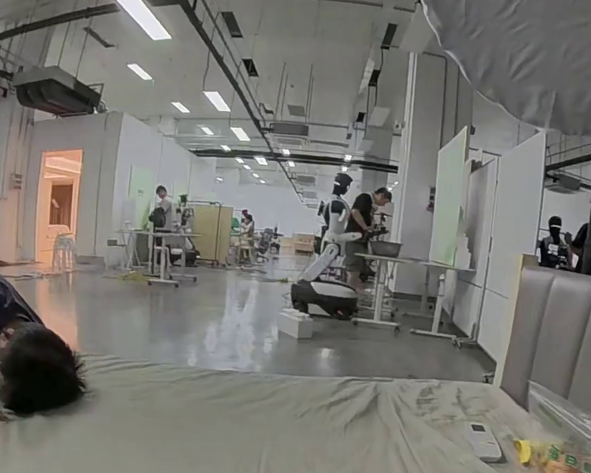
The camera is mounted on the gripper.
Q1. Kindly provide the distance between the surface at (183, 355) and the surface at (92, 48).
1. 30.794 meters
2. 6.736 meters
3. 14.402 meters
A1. 2

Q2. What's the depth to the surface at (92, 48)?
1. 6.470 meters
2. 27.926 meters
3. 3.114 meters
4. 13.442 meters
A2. 1

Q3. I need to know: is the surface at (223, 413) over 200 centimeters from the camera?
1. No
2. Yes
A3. 1

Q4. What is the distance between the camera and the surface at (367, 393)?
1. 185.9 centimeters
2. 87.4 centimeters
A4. 2

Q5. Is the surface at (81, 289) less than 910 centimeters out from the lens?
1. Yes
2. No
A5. 1

